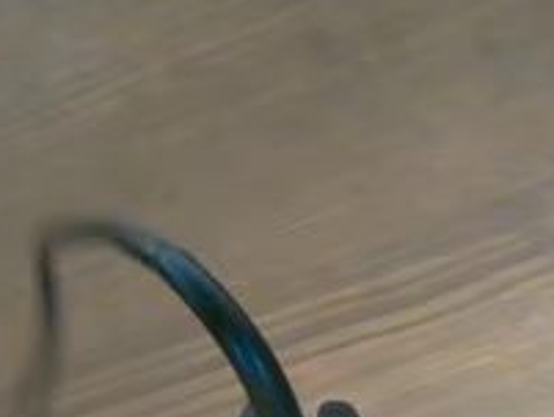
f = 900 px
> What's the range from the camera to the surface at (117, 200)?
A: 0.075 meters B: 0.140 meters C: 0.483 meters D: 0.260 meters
C
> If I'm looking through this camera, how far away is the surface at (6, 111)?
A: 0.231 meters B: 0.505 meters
B
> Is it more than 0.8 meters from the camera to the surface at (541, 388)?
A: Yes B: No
B
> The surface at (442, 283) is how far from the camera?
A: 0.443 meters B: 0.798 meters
A
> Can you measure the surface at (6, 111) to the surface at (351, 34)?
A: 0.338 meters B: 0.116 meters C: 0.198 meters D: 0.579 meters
C
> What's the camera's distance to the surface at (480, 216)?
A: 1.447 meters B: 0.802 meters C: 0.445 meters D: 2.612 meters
C
